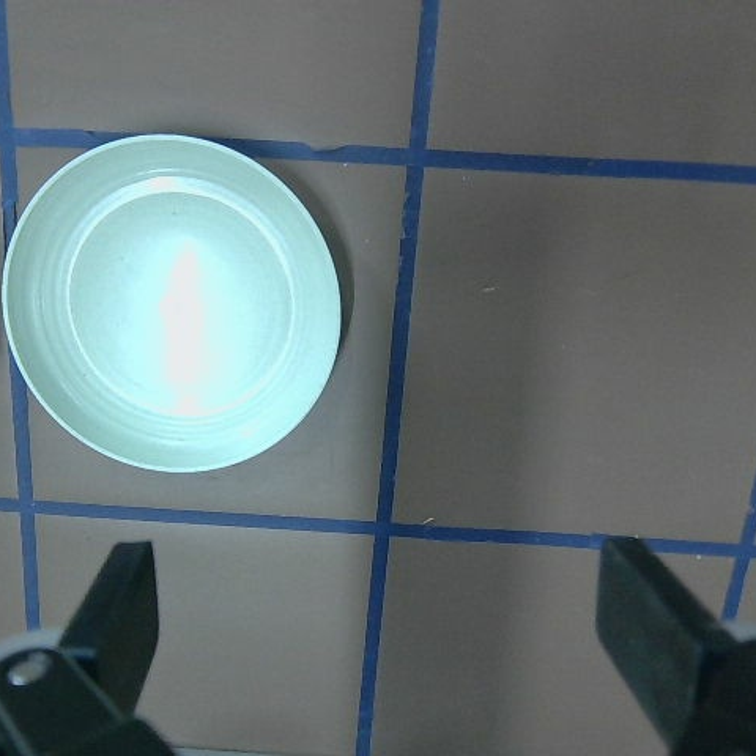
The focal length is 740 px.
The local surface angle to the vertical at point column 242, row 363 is 88 degrees.
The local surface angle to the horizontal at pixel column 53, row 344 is 30 degrees.
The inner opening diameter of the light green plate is 189 mm.
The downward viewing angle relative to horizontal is 73 degrees.
